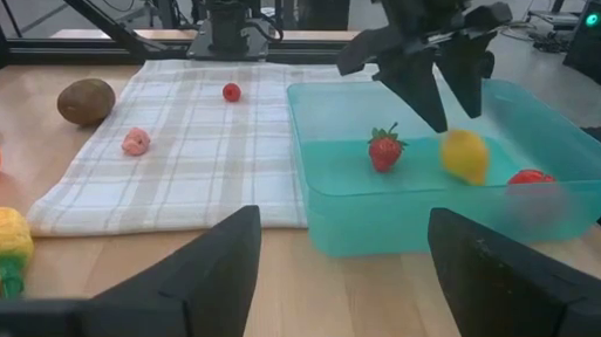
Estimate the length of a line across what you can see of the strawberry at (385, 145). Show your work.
Actual span ~ 3.9 cm
Edges: (380, 129), (392, 164)
Apparent span = sqrt((392 - 380)**2 + (164 - 129)**2) = 37 px
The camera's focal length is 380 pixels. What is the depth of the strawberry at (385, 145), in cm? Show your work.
Depth = focal length * actual span / apparent span = 380 * 3.9 / 37 = 40.1 cm
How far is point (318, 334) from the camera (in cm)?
25.0
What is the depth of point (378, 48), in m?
0.31
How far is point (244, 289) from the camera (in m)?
0.09
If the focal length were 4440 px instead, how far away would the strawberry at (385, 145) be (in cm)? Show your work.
Depth = focal length * actual span / apparent span = 4440 * 3.9 / 37 = 468.0 cm
